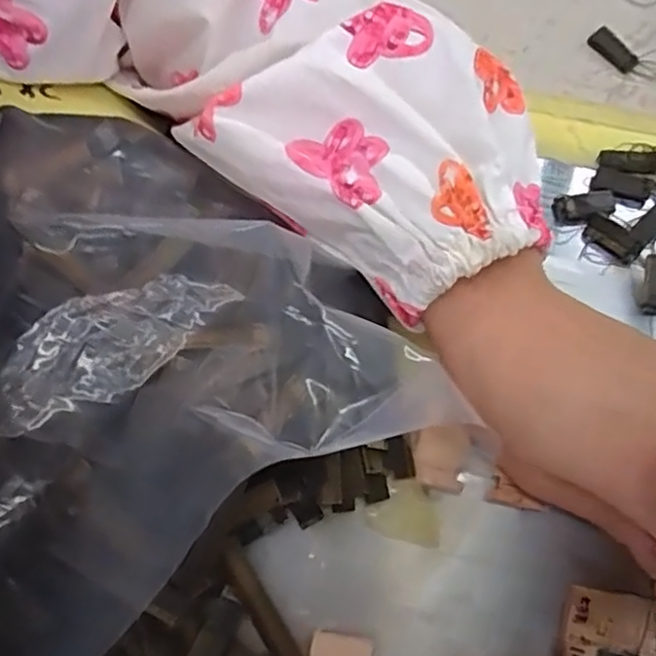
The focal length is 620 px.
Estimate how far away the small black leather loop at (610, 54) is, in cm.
28.0
